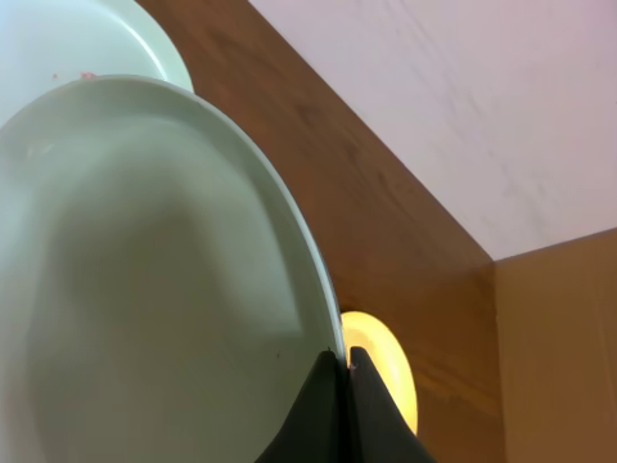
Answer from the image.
> Relative to the camera, is the surface at (x=342, y=275) nearer than the surface at (x=507, y=358)? Return a boolean.
True
> In this picture, how far from the camera is the surface at (x=586, y=30) (metres)? Number only.
0.501
> Would you say the surface at (x=449, y=340) lies more than 0.42 m from where the camera is? Return a boolean.
True
